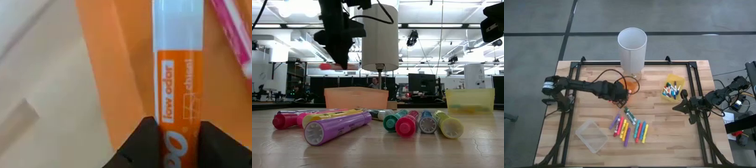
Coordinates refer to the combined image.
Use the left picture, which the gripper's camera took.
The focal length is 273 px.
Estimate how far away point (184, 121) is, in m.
0.09
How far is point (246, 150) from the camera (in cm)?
7.8
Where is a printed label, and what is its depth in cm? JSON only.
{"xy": [177, 129], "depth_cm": 9.3}
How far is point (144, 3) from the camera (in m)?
0.24
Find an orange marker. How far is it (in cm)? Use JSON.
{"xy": [178, 57], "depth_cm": 9.2}
